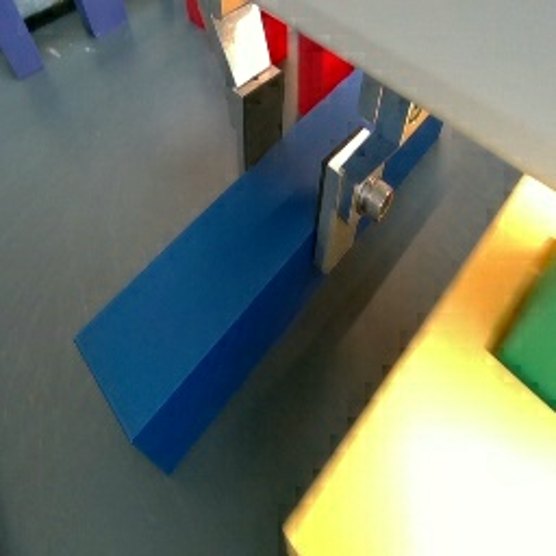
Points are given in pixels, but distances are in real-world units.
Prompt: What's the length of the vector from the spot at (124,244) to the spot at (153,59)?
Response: Around 13.7 cm.

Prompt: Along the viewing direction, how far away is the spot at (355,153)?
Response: Around 10.7 cm.

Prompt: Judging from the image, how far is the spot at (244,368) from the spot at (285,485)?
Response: Around 3.6 cm.

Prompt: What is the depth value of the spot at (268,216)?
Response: Around 13.0 cm.

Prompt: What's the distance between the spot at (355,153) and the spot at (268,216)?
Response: Around 3.7 cm.

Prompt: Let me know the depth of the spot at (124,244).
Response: Around 17.8 cm.

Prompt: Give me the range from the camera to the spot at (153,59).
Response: Around 25.6 cm.

